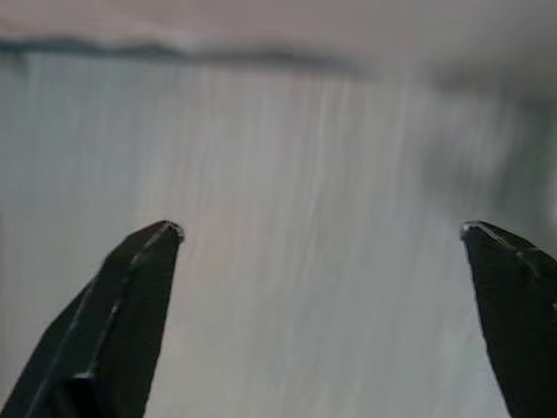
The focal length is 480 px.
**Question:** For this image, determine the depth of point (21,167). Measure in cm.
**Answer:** About 87.8 cm.

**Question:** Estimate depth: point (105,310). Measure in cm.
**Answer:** Approximately 7.4 cm.

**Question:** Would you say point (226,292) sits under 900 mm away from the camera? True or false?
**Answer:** true

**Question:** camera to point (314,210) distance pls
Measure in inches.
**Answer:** 21.3 in.

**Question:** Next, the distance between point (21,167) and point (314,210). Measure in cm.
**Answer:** roughly 61.5 cm

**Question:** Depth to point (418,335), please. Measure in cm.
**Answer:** 48.3 cm or so.

